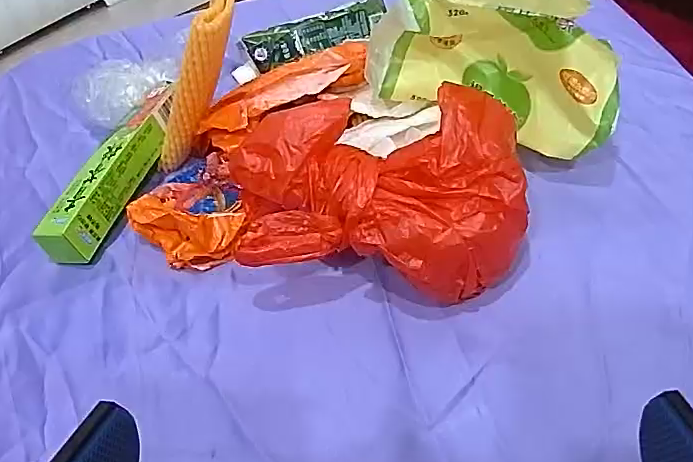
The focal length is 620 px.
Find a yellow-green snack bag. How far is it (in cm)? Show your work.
Location: (503, 52)
Opposite edges: (389, 8), (619, 89)
Apparent size = sqrt((619 - 389)**2 + (89 - 8)**2) = 244 px
Actual size ~ 14.5 cm
Depth = focal length * actual size / apparent size = 620 * 14.5 / 244 = 36.8 cm
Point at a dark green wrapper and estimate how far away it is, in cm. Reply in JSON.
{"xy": [313, 37], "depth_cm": 46.2}
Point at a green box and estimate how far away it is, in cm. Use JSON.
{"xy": [98, 192], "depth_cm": 36.1}
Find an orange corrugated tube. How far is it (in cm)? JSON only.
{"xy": [203, 62], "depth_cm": 35.0}
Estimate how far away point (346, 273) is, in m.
0.335
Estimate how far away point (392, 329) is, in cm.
30.6
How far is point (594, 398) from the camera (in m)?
0.265
